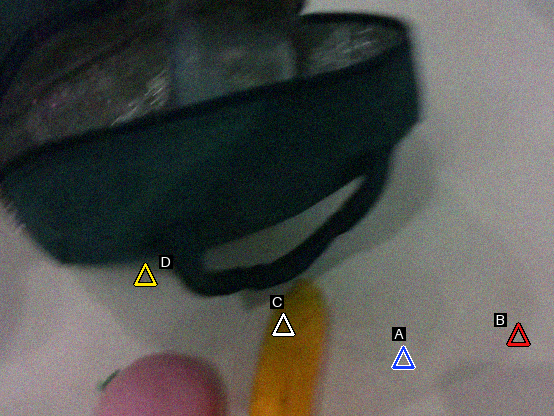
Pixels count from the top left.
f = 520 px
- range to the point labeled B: 32.0 centimeters.
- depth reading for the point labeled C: 30.7 centimeters.
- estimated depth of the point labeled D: 34.5 centimeters.
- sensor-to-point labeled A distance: 31.1 centimeters.
